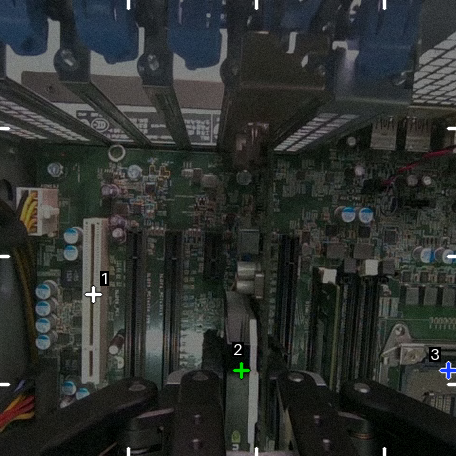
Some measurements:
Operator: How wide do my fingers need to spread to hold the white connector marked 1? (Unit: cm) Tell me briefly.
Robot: Close to 1.3 cm.
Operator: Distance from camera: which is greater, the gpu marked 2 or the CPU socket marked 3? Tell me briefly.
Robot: It would be the CPU socket.
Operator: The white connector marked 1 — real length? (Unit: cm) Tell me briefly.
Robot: Around 8.7 cm long.
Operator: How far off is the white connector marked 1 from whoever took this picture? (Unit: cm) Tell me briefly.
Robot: 19.3 cm.
